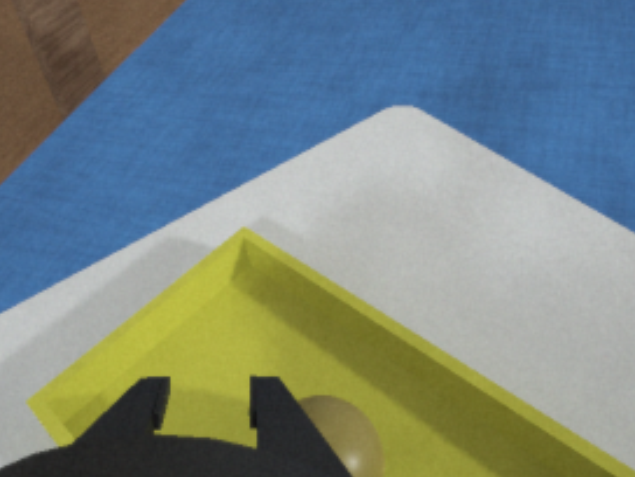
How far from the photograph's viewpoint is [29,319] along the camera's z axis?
1.008 feet

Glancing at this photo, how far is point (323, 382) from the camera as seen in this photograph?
10.51 inches

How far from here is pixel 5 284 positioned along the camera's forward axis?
326 millimetres

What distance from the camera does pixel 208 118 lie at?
16.29 inches

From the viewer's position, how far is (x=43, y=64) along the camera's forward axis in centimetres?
153.6

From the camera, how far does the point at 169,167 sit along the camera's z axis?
381 mm

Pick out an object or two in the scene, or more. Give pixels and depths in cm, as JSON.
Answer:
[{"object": "tray", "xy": [433, 417], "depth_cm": 25.3}]

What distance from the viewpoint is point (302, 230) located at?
13.05 inches

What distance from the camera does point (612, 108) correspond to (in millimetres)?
376
